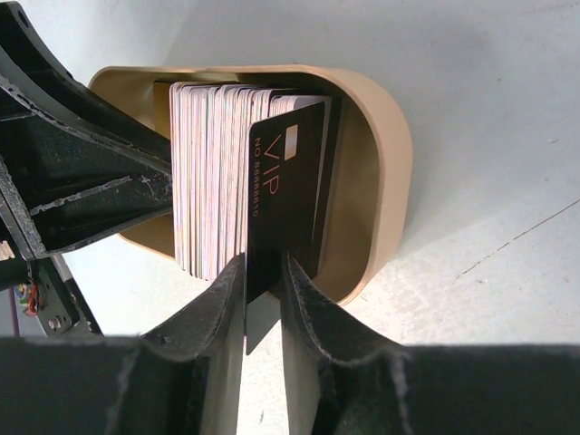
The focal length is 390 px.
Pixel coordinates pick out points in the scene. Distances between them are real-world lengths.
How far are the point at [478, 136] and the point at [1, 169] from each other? That's roughly 18.5 cm.
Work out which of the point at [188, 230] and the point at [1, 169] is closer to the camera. The point at [1, 169] is closest.
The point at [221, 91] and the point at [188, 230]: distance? Just about 6.6 cm.
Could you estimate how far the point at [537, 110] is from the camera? 14.2 cm or so.
